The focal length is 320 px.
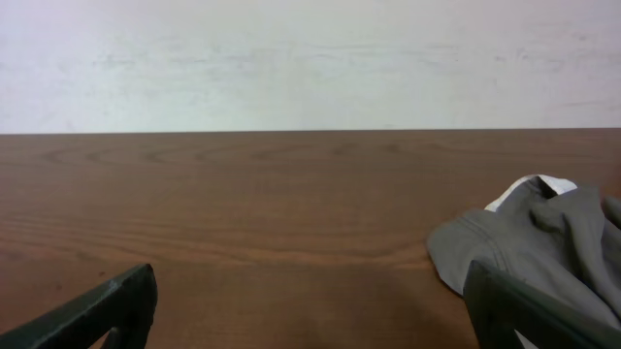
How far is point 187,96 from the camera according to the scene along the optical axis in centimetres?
58.5

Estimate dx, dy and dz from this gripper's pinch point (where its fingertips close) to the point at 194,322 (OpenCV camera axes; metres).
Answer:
(-0.097, 0.093, 0.174)

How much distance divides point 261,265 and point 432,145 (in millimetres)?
360

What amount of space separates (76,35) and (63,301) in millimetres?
482

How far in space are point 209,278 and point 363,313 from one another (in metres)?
0.151

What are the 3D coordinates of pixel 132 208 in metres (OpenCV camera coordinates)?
(-0.231, 0.047, 0.413)

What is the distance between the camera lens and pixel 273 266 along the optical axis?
1.048 feet

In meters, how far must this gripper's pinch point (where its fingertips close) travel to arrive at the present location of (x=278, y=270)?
0.230

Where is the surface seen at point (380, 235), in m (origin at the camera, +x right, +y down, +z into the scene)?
(0.082, 0.069, 0.351)

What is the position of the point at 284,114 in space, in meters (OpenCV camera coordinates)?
(-0.043, -0.109, 0.586)

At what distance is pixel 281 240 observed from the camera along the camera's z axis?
0.349 metres

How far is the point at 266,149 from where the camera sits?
541 millimetres

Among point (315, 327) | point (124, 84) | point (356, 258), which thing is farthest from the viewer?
point (124, 84)

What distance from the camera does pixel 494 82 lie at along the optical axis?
0.526 metres

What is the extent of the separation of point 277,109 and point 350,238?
1.047ft

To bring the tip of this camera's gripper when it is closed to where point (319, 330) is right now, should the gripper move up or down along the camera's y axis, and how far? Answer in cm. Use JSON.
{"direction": "down", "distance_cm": 9.4}

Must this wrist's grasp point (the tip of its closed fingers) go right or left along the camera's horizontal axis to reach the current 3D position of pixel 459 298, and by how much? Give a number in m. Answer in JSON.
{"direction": "right", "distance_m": 0.136}

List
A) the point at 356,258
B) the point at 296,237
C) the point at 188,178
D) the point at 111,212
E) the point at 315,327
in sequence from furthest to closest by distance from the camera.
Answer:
the point at 188,178 > the point at 111,212 > the point at 296,237 > the point at 356,258 > the point at 315,327

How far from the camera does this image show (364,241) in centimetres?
34.3

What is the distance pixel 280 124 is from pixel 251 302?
14.79 inches

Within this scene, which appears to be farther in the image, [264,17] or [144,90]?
[144,90]

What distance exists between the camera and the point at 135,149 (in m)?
0.563

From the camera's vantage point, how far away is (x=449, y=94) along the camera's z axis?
541 millimetres

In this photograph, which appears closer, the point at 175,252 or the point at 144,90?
the point at 175,252

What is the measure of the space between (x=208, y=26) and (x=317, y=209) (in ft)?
1.202

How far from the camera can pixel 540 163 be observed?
467 millimetres

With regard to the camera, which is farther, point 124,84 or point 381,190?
point 124,84
